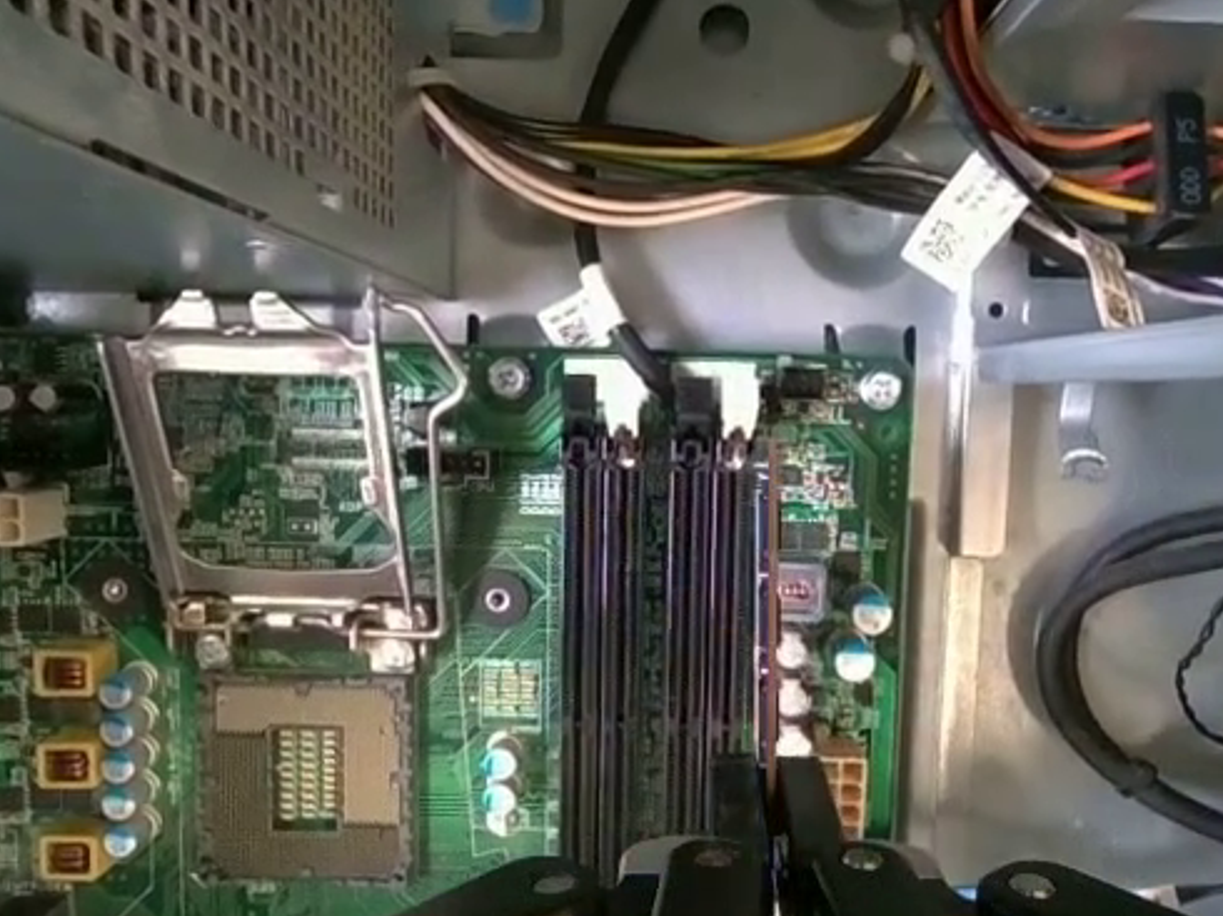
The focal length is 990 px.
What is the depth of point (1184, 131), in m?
0.166
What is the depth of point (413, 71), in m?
0.165
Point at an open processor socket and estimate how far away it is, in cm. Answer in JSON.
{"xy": [303, 782], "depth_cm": 19.5}
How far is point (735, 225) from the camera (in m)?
0.198
